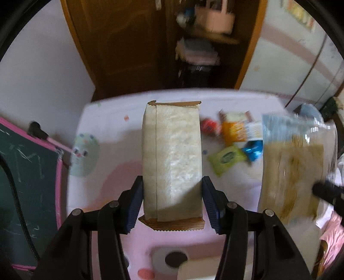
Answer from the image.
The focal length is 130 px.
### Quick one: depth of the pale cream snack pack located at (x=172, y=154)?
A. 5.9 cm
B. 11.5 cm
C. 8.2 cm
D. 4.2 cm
B. 11.5 cm

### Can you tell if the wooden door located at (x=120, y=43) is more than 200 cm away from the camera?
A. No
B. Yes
A. No

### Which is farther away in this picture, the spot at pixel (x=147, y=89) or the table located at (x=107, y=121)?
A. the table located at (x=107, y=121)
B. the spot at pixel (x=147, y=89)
B. the spot at pixel (x=147, y=89)

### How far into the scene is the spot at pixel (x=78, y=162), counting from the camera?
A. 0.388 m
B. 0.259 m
B. 0.259 m

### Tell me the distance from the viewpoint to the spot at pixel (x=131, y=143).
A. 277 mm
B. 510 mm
A. 277 mm

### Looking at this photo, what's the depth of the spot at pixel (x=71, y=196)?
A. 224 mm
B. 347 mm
A. 224 mm

